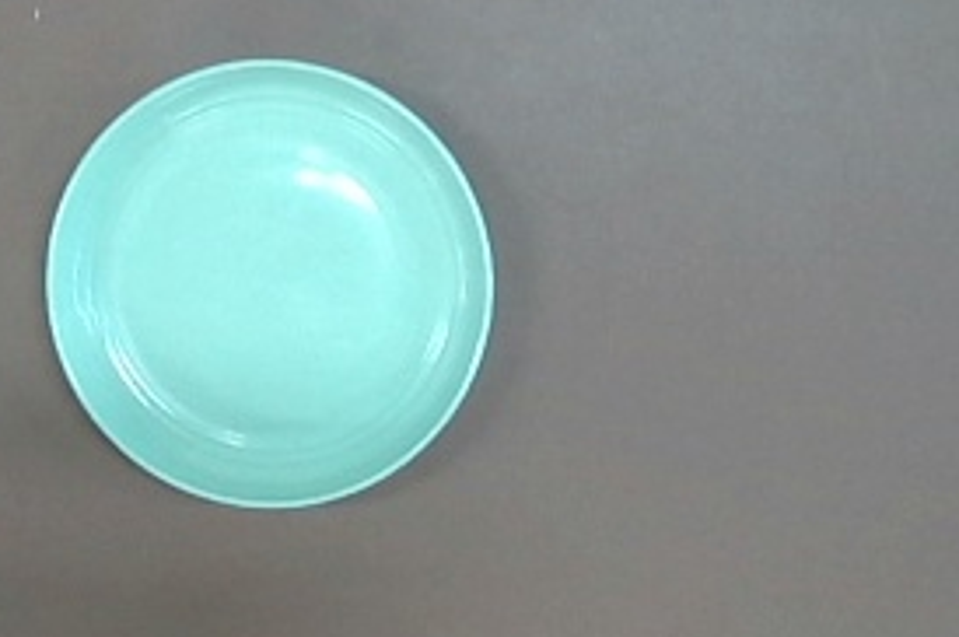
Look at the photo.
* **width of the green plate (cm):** 20
